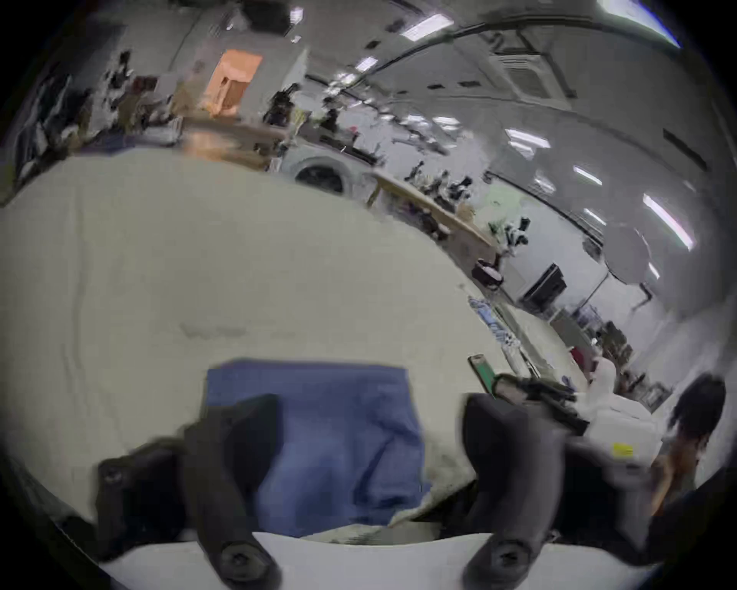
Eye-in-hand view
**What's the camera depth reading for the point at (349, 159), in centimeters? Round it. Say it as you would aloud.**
one hundred twenty-three centimetres

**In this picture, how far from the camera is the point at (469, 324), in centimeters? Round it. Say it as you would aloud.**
sixty centimetres

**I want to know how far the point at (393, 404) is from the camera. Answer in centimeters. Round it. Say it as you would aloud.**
twenty-seven centimetres

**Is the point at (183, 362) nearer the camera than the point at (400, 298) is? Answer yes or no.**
yes

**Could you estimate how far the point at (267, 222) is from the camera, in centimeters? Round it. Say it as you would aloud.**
forty-seven centimetres

